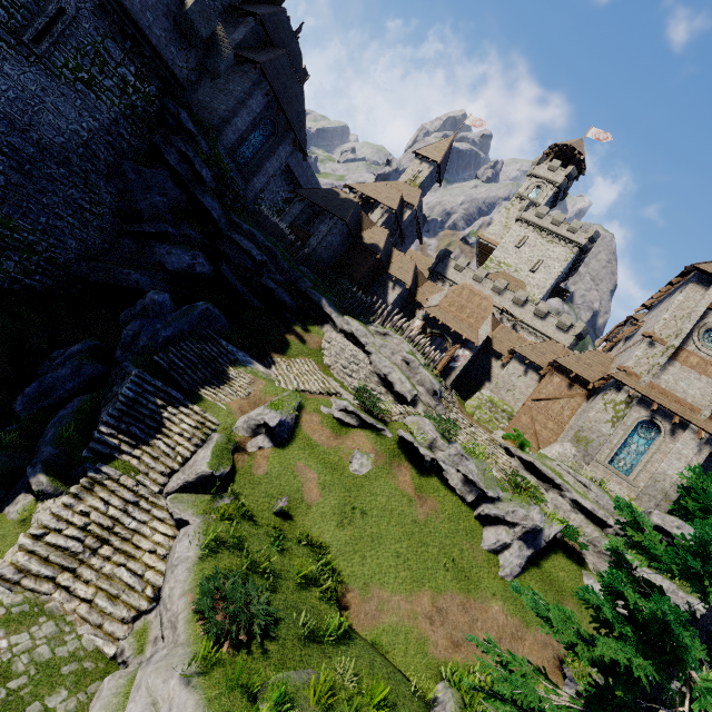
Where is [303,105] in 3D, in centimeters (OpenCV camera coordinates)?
(-397, -1884, 2673)

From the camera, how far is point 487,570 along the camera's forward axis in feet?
47.8

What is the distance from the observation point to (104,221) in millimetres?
19766

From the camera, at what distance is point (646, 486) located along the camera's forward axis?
20844 millimetres

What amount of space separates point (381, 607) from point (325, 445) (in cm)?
684

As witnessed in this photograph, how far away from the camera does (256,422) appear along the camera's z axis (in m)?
15.5

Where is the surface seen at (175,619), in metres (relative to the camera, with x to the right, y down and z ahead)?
(-4.23, 6.16, 8.33)

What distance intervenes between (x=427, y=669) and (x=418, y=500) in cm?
609

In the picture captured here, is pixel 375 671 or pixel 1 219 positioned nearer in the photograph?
pixel 375 671

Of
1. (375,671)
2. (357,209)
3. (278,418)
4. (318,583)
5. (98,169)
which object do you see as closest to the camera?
(375,671)

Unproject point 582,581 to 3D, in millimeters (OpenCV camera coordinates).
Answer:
(10443, 10392, 16422)

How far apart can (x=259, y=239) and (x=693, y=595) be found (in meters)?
29.2

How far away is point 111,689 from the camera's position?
7.67 meters

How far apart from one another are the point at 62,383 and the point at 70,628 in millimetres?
10493

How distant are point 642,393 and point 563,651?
1587cm

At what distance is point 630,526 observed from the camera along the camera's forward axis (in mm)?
6727

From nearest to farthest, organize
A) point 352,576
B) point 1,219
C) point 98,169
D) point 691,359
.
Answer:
point 352,576
point 1,219
point 98,169
point 691,359

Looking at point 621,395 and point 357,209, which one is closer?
point 621,395

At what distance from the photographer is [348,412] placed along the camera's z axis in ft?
58.7

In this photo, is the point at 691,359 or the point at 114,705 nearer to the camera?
the point at 114,705

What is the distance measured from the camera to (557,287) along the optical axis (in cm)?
5394

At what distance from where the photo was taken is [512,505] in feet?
52.1

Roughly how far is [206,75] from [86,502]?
71.0ft
